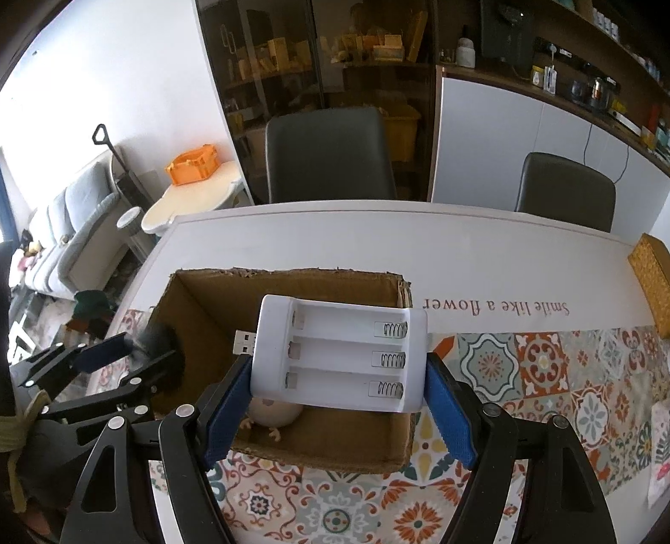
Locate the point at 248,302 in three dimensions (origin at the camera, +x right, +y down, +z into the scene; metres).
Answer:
(-0.087, 0.030, 0.252)

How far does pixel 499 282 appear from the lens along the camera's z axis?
36.7cm

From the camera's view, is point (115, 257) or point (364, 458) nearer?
point (364, 458)

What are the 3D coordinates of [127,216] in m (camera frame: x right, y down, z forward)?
(-1.209, -0.346, 1.162)

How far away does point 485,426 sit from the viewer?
6.2 cm

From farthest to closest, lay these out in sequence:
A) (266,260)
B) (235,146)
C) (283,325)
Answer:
(235,146)
(266,260)
(283,325)

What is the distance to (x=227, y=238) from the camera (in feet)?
1.682

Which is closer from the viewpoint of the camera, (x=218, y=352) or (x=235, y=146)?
(x=218, y=352)

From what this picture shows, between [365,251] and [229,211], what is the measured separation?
34.9cm

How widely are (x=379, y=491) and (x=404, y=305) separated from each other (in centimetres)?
21.1

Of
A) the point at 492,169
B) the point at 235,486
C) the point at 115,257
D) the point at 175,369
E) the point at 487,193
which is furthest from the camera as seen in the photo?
the point at 115,257

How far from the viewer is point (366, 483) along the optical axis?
216mm

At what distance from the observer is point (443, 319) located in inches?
13.38

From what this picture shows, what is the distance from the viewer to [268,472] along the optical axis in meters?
0.231

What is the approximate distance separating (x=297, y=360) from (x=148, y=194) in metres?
1.988

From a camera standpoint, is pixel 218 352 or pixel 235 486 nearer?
pixel 235 486

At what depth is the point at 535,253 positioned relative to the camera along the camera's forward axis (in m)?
0.397

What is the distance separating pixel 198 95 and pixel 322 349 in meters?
1.633

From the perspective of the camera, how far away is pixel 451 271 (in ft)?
1.285

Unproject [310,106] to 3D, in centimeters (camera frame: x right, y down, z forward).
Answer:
(-10.1, -67.7, 91.7)

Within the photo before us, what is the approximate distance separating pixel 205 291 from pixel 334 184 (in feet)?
2.089

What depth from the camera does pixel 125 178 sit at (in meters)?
1.246

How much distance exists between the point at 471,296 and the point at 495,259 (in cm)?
10.4
